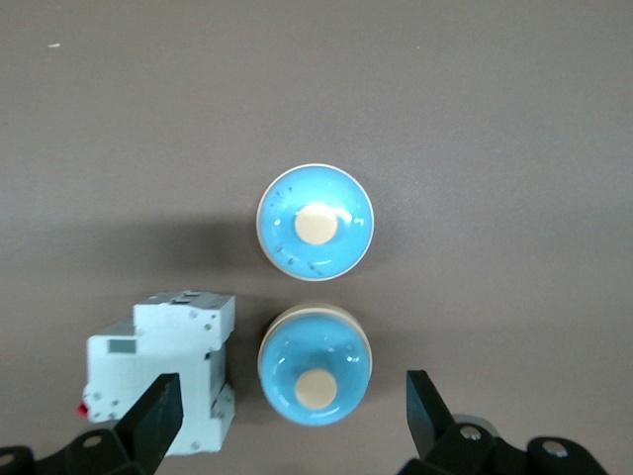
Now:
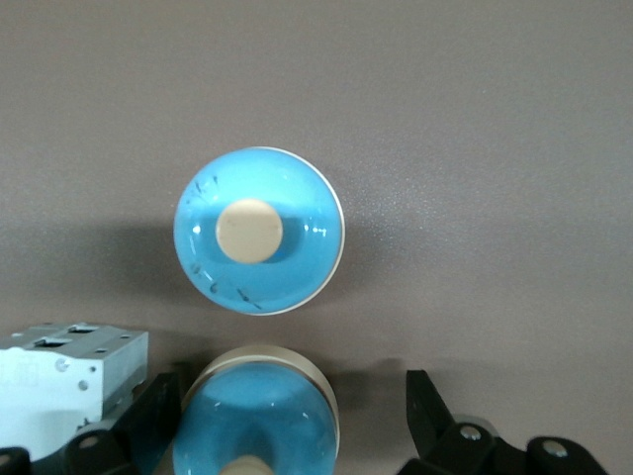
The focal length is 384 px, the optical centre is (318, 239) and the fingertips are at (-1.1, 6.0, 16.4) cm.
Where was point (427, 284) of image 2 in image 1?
[432, 257]
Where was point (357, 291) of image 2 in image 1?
[382, 263]
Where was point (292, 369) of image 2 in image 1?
[339, 317]
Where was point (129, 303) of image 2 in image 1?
[218, 275]
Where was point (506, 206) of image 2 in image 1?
[488, 199]
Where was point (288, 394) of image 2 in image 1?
[339, 333]
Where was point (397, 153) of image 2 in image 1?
[408, 163]
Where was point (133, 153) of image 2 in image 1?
[220, 169]
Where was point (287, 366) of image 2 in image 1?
[335, 315]
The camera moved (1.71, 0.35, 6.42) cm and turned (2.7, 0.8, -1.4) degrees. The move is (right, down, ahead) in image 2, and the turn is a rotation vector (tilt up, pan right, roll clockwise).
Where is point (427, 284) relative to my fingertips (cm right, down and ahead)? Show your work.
In image 1: (432, 257)
Lens distortion: small
With the camera's turn undone = (432, 257) rotated by (-2.7, -0.8, 1.4) degrees = (426, 278)
Shift in y = 278 − 284 = -6 px, too small to triangulate
Depth by eye ≈ 15.8 cm
Right of the camera = (x − centre x) × depth / focal length = (427 − 318) × 15.8 / 384 = 4.5 cm
Down from the camera = (y − centre y) × depth / focal length = (284 − 239) × 15.8 / 384 = 1.9 cm
From the fingertips = (right, down, depth) − fingertips = (4.5, 1.9, 15.8) − (-1.1, 6.0, 16.4) = (5.6, -4.1, -0.6) cm
Is that point where the fingertips would close? no
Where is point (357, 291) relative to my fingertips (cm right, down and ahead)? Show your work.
In image 1: (382, 263)
Lens distortion: small
With the camera's turn undone = (382, 263) rotated by (-2.7, -0.8, 1.4) degrees = (376, 283)
Shift in x = 376 − 357 = 19 px
Pixels from centre = 376 − 318 = 58 px
Depth = (focal length × move right − pixels from centre × move ahead) / shift = (384 × 1.71 − 58 × 6.42) / 19 = (656.64 − 372.36) / 19 = 284.28 / 19 = 15.0 cm
Right of the camera = (x − centre x) × depth / focal length = (357 − 318) × 15.0 / 384 = 1.5 cm
Down from the camera = (y − centre y) × depth / focal length = (291 − 239) × 15.0 / 384 = 2.0 cm
From the fingertips = (right, down, depth) − fingertips = (1.5, 2.0, 15.0) − (-1.1, 6.0, 16.4) = (2.6, -4.0, -1.4) cm
Is that point where the fingertips would close? no
